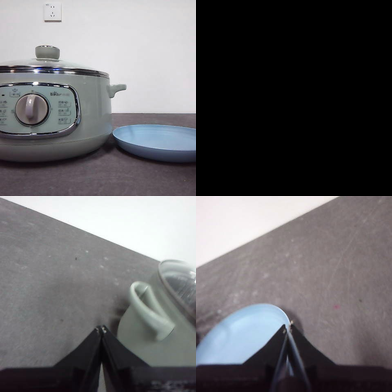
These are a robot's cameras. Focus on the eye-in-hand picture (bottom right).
(1) Still short of the blue plate seen at (x=241, y=337) after the jaws advance 30 centimetres straight ahead? Yes or no?
Solution: no
(2) Which side would I find the blue plate seen at (x=241, y=337) on relative to my fingers, left or right?
Solution: left
(3) Vertically, in the tool's frame, how far is it from the tool tip's line to the blue plate seen at (x=241, y=337)? A rough figure will do.
Solution: down: 13 centimetres
